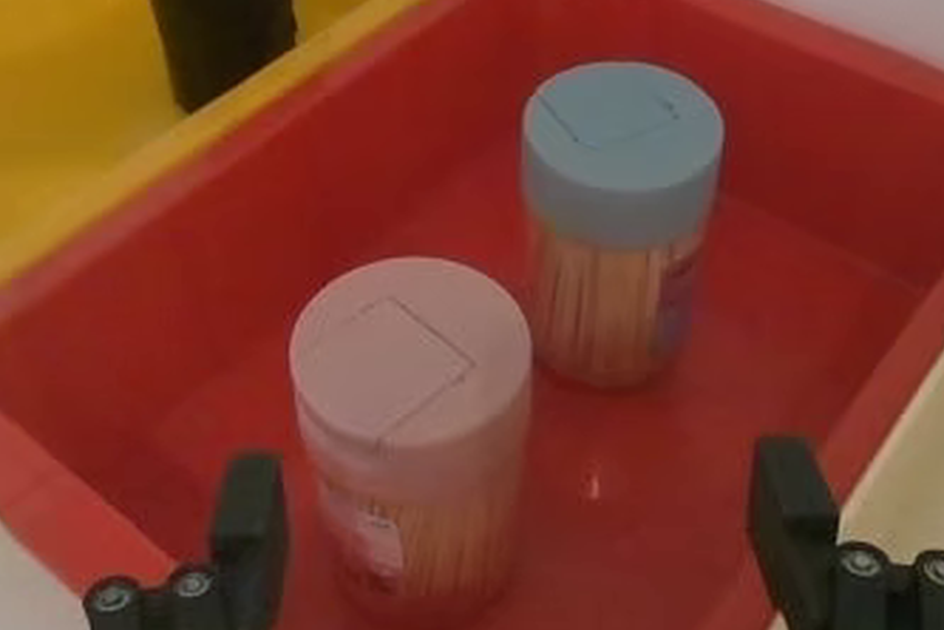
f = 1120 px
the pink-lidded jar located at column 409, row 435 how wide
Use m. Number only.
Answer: 0.046
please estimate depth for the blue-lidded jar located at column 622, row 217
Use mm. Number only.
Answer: 266
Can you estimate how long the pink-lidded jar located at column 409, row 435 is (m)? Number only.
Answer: 0.082
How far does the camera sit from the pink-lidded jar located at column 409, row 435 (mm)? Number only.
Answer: 212
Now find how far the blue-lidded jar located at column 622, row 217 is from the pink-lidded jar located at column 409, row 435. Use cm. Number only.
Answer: 8.3
